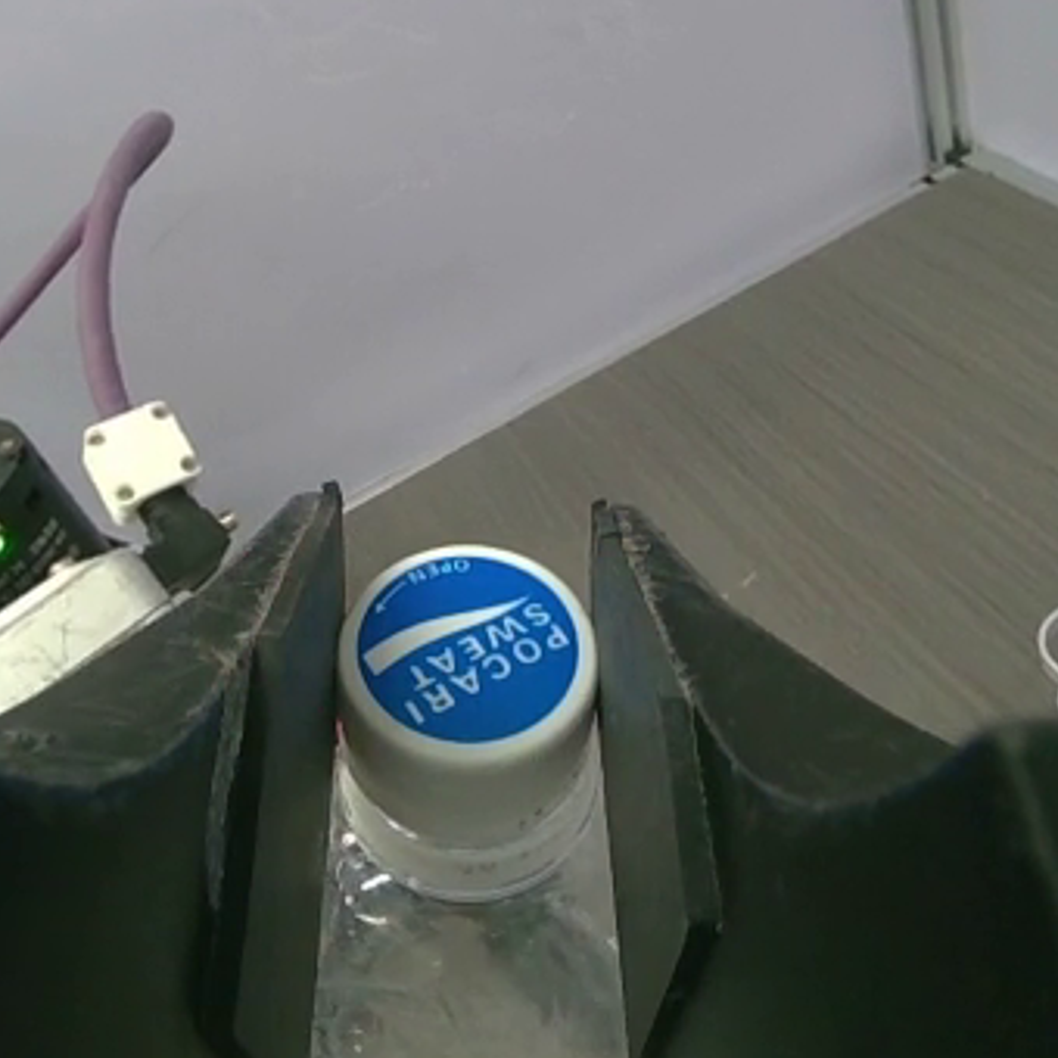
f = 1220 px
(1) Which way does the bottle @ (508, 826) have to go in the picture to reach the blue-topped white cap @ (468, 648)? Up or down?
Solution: up
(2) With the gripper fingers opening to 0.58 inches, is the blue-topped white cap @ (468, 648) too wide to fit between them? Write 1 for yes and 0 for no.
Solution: 1
